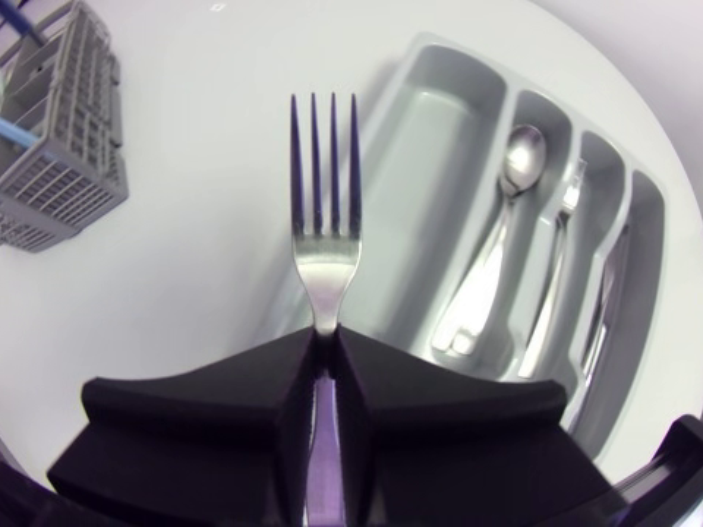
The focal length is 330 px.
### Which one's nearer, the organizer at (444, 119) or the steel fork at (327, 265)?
steel fork

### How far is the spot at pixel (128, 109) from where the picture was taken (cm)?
26.3

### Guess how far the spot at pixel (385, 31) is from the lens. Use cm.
29.1

